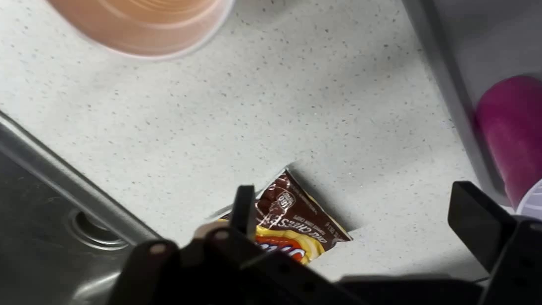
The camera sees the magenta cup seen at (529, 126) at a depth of 26.5 cm.
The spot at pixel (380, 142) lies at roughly 34.6 cm from the camera.
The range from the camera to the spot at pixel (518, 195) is 25.5 cm.
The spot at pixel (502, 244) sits 12.1 cm from the camera.
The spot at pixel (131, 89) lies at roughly 32.9 cm from the camera.
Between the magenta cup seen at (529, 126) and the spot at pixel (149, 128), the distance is 32.2 cm.
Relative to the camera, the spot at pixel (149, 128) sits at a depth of 35.4 cm.
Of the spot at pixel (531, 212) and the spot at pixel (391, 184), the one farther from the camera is the spot at pixel (391, 184).
